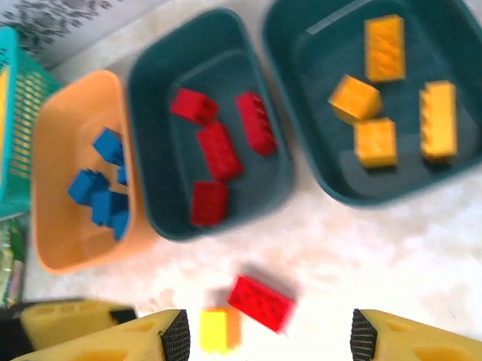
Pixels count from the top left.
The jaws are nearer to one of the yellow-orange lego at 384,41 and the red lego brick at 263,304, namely the red lego brick.
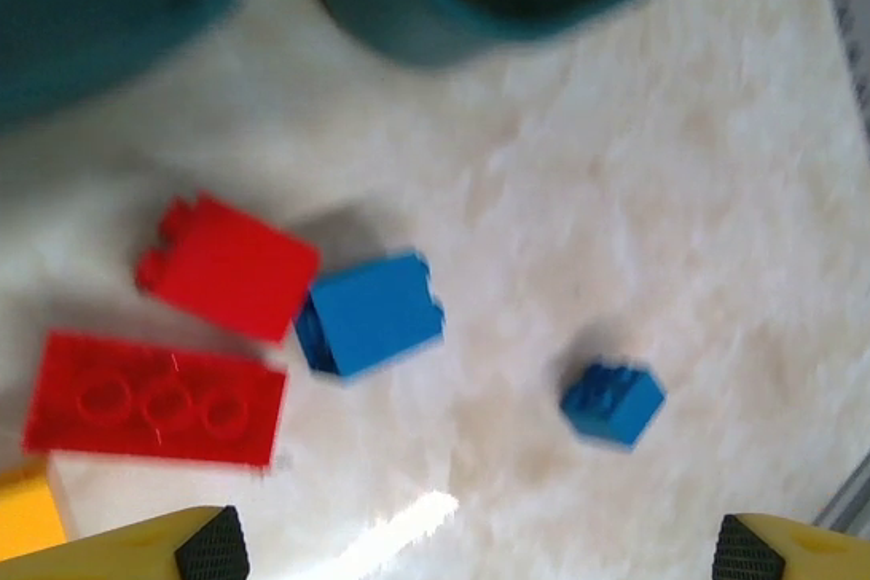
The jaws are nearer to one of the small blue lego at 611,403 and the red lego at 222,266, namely the red lego.
